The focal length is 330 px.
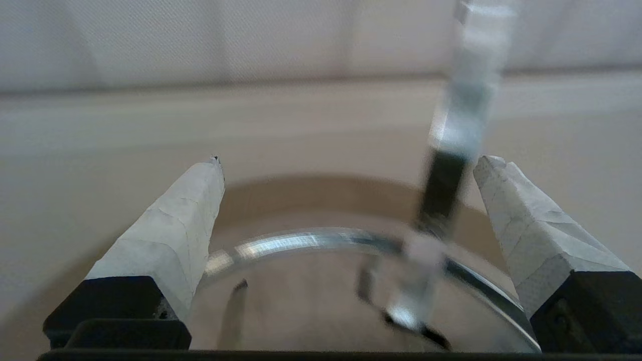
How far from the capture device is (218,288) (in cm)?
15.2

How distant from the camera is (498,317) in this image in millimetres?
149
